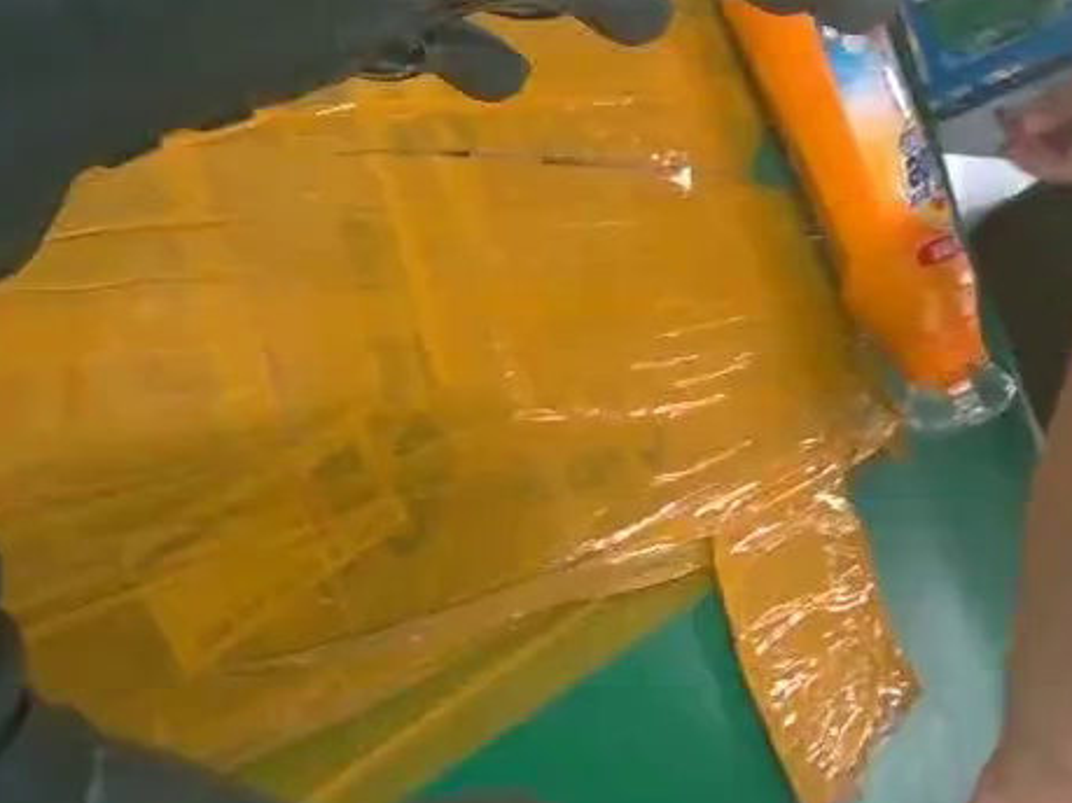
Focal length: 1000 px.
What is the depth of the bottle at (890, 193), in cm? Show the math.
Physical size ≈ 7.3 cm
Opposite edges: (823, 222), (941, 173)
Size in pixels = √((941 - 823)² + (222 - 173)²) = 128 px
Depth = focal length · physical size / size in pixels = 1000 · 7.3 / 128 = 57.0 cm
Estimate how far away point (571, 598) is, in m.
0.350
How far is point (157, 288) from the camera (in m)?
0.258
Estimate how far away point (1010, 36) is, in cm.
261.1
